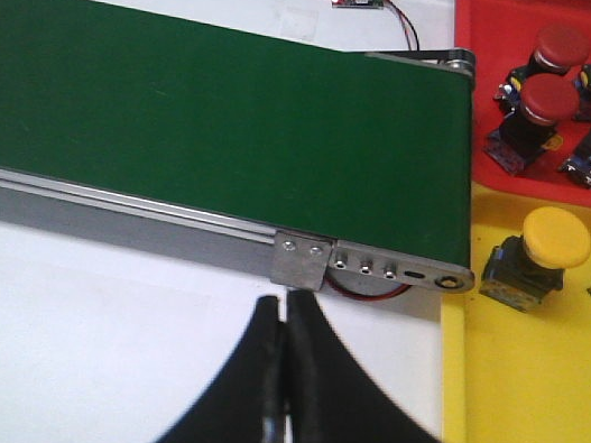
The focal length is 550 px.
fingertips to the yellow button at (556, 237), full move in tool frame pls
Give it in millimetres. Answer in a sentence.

The hand-frame displacement from the fingertips to the yellow button at (556, 237) is 150mm to the right, 65mm down and 184mm forward.

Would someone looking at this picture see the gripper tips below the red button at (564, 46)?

Yes.

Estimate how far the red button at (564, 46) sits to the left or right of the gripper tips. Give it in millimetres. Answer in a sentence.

For the fingers to line up with the red button at (564, 46), the hand should shift 195mm to the right.

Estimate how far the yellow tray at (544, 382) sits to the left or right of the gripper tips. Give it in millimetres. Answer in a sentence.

For the fingers to line up with the yellow tray, the hand should shift 158mm to the right.

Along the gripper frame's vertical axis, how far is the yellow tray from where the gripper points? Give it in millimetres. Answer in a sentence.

In the tool frame, the up-or-down offset from the tool line to the yellow tray is 162mm down.

